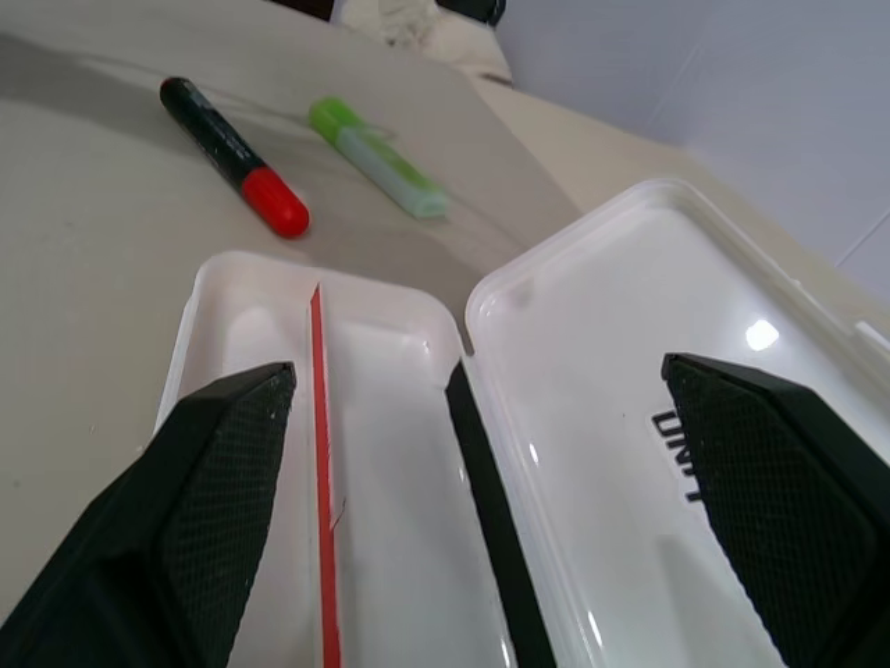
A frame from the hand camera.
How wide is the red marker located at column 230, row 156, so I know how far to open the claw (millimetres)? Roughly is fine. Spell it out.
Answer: Eighteen millimetres.
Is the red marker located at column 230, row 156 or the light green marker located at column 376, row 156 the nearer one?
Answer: The red marker.
